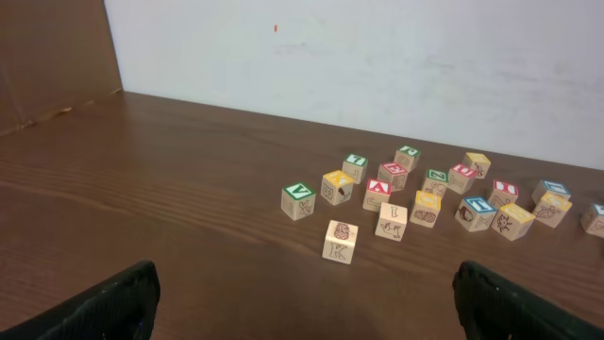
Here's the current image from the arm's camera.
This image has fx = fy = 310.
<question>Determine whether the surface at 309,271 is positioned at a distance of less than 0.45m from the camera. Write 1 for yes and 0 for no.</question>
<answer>1</answer>
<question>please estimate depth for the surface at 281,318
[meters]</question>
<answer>It's 0.260m away.</answer>
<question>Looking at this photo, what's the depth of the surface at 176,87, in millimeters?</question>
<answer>Somewhere near 660mm.</answer>
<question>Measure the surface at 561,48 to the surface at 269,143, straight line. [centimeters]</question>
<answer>49.4cm</answer>
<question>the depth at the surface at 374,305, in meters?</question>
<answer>Around 0.279m.</answer>
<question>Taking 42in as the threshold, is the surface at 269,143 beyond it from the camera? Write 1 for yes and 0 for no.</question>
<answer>0</answer>
